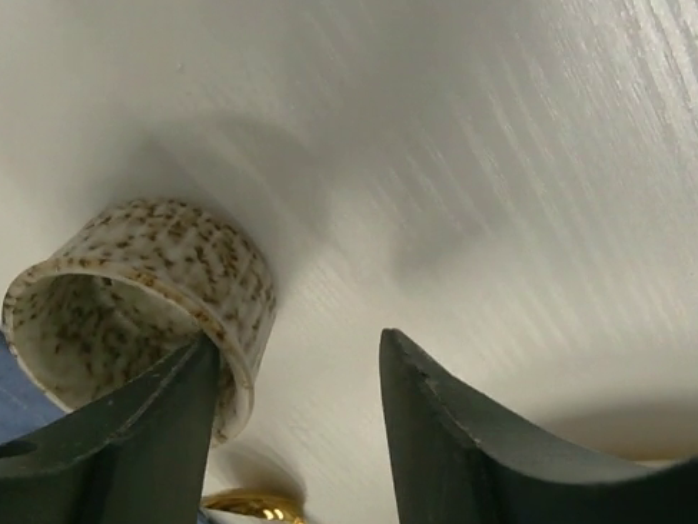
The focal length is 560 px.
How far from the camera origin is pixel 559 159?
0.130m

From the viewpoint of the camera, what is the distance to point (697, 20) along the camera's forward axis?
108 mm

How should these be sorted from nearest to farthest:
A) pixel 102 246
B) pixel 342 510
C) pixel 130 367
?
pixel 102 246 < pixel 130 367 < pixel 342 510

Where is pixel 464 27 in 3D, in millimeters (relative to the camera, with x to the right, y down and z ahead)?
(23, -48, 116)

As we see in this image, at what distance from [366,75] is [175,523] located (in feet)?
0.323

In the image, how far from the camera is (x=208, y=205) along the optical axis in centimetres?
15.5

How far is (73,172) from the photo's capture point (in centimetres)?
15.7

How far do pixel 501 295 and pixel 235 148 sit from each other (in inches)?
3.21

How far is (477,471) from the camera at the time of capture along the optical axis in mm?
68

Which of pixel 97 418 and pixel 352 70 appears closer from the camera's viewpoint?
pixel 97 418

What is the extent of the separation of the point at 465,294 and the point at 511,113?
53 millimetres

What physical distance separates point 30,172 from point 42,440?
0.368 feet

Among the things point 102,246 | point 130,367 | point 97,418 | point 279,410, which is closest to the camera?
point 97,418

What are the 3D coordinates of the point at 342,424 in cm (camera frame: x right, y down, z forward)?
(-0.3, 5.9, 20.5)

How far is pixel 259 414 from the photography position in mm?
211

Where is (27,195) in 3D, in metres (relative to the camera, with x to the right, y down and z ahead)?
(-0.099, -0.020, 0.165)

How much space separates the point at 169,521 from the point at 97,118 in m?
0.104

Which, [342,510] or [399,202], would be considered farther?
[342,510]

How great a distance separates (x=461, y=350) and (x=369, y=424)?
2.03 inches

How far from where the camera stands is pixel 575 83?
0.391 ft

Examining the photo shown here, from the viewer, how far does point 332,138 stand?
13.6cm

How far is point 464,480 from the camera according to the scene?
73 millimetres

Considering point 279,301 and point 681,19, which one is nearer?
point 681,19
